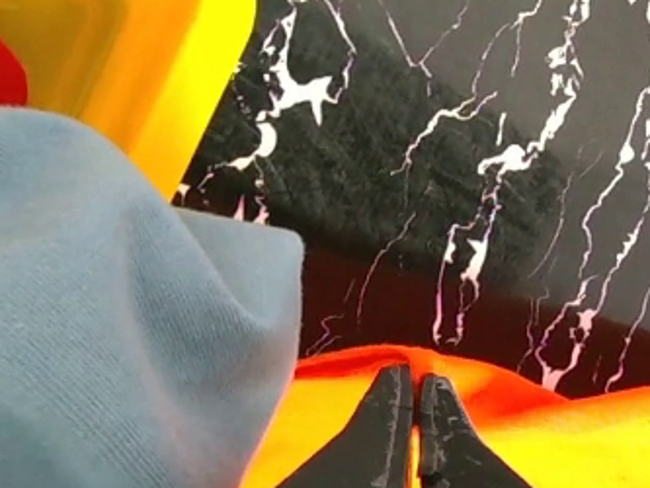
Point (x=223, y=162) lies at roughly 23.2cm from the camera.
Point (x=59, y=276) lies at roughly 9.8cm from the camera.
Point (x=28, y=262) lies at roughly 9.6cm from the camera.
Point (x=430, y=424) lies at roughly 10.9cm from the camera.
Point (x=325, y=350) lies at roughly 25.9cm from the camera.
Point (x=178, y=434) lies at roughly 11.2cm from the camera.
